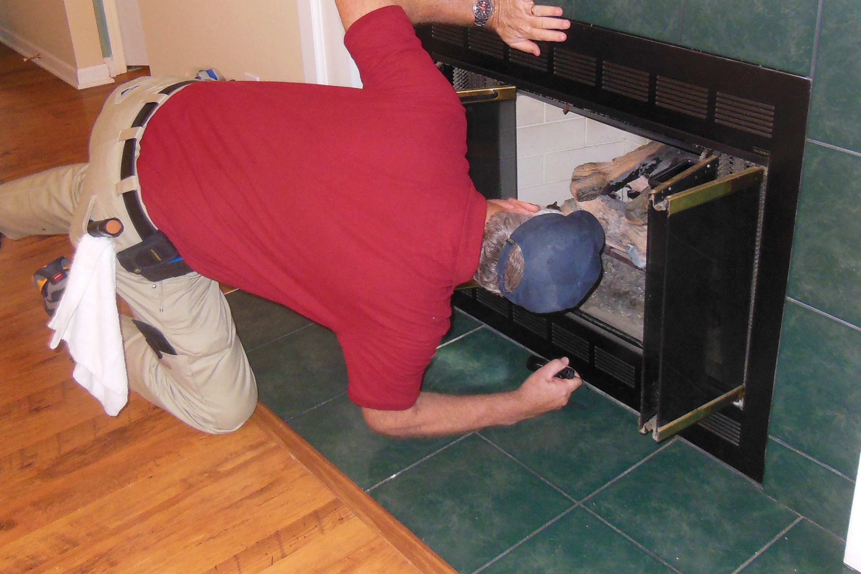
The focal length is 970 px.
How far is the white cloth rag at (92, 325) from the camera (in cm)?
201.5
